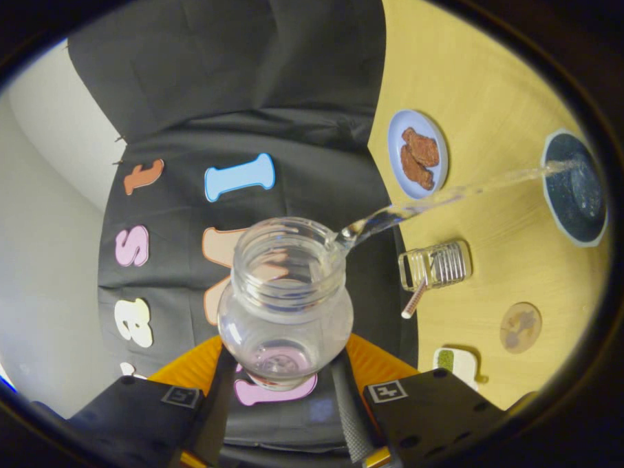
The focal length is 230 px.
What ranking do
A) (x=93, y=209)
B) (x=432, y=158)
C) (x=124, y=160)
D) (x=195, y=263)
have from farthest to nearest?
(x=93, y=209) > (x=124, y=160) > (x=195, y=263) > (x=432, y=158)

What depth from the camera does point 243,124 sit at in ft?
2.903

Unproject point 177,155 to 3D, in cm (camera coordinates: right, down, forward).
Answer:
(-66.1, -46.5, 92.7)

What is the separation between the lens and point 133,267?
73.7 cm

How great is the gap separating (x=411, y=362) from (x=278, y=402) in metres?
0.462

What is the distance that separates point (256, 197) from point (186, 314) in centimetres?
54.8

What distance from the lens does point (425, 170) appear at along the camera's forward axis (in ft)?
1.262

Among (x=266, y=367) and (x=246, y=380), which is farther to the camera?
(x=246, y=380)

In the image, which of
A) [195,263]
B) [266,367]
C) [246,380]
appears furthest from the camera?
[195,263]

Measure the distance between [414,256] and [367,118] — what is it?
0.764 metres

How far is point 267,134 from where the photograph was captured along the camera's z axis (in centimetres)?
86.9

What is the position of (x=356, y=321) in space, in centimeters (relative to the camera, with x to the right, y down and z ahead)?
(14.1, 30.2, 63.7)

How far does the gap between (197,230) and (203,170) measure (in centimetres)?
32.7

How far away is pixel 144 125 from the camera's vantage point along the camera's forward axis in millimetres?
886

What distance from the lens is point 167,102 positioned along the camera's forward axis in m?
0.771

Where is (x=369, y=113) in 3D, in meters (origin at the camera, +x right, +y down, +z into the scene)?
(0.264, -0.594, 0.821)

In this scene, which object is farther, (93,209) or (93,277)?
(93,209)

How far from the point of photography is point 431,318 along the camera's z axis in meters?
0.436

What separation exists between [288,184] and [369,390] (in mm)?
803

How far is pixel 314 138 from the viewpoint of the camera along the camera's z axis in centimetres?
85.1

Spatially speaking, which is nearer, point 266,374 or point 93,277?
point 266,374

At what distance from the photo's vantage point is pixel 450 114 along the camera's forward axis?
0.869ft

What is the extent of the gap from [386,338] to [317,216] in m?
0.508
